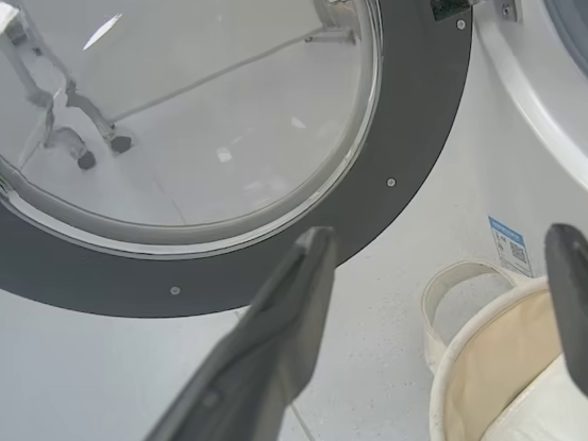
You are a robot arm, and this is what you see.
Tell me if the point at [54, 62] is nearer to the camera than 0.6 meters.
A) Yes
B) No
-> A
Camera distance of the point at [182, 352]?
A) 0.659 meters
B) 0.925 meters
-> B
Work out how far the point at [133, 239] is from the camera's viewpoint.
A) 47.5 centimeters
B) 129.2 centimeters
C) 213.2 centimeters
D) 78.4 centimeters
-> A
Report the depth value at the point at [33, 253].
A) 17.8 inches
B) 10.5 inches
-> A
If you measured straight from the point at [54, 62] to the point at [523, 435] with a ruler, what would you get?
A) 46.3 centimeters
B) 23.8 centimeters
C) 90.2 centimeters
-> A
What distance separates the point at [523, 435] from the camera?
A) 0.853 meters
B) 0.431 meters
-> B
